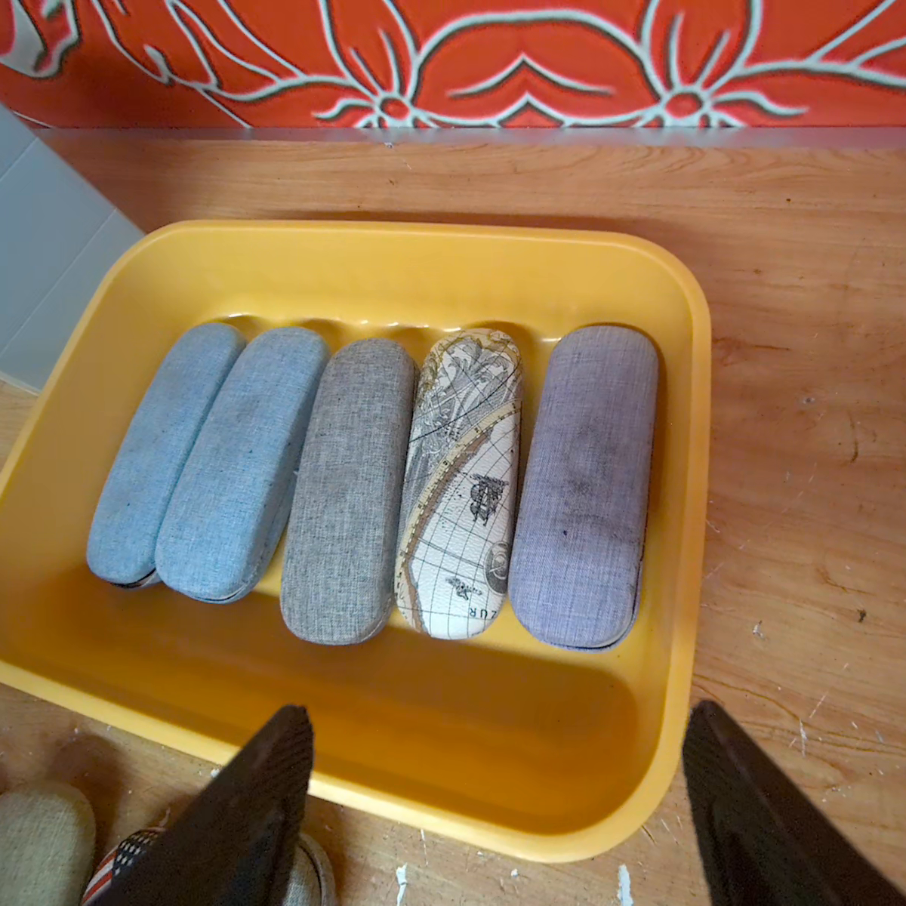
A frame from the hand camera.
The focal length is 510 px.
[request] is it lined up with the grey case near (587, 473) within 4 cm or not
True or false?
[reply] False.
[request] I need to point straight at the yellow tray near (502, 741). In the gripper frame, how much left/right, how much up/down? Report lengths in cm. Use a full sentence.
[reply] Aligning the claw with the yellow tray near (502, 741) in the end effector's frame takes 0.1 cm left and 14.2 cm down.
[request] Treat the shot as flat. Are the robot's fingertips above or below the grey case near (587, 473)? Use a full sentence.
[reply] In the shot, the robot's fingertips are below the grey case near (587, 473).
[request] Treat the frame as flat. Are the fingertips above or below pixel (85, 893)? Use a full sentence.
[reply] In the frame, the fingertips are above pixel (85, 893).
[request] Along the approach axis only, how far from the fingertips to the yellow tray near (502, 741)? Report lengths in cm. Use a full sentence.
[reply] For the fingertips to be even with the yellow tray near (502, 741), the arm must advance 9.8 cm.
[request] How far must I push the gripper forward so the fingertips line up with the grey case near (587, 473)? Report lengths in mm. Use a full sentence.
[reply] Looking down the gripper's axis, the fingertips are behind the grey case near (587, 473) by 153 mm.
